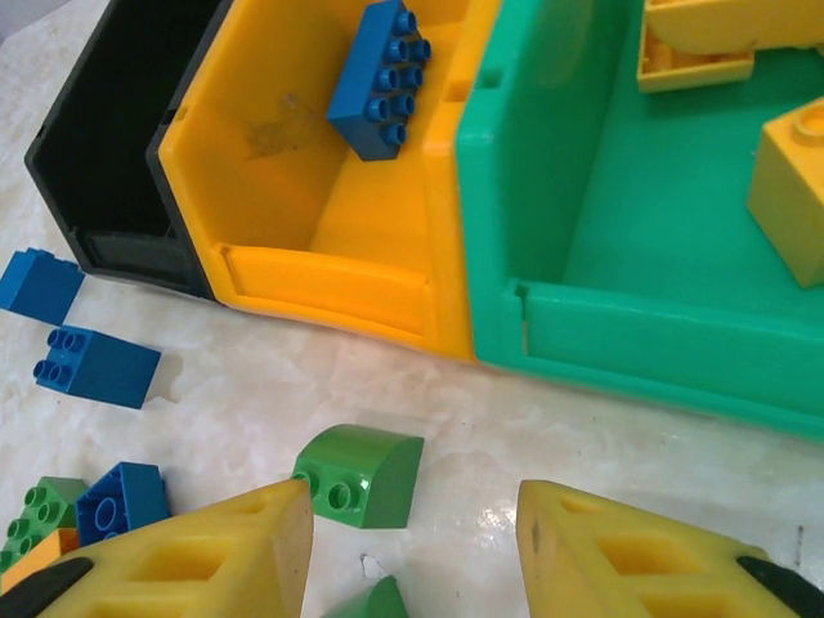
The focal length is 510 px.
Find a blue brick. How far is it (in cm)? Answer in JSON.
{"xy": [370, 112], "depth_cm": 21.1}
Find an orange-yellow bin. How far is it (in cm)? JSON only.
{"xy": [310, 232], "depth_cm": 23.9}
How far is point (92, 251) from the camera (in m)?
0.27
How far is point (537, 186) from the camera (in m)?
0.14
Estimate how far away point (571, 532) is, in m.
0.07
